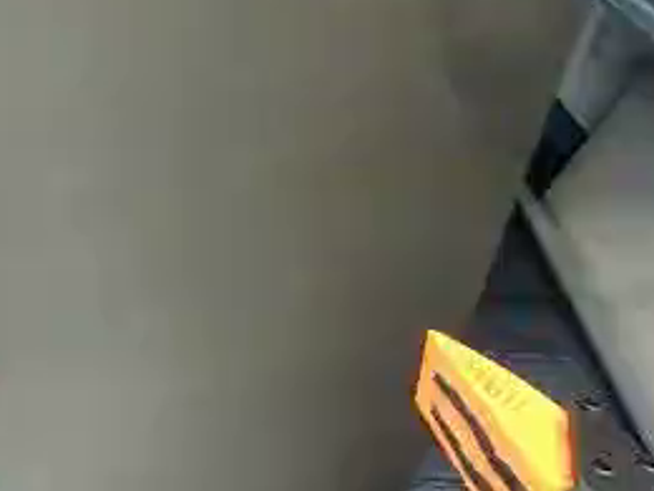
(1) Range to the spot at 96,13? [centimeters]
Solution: Estimated at 27.1 cm.
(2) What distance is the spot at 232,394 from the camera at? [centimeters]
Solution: Estimated at 55.6 cm.
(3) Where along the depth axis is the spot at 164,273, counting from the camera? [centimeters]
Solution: I'd estimate 40.7 cm.
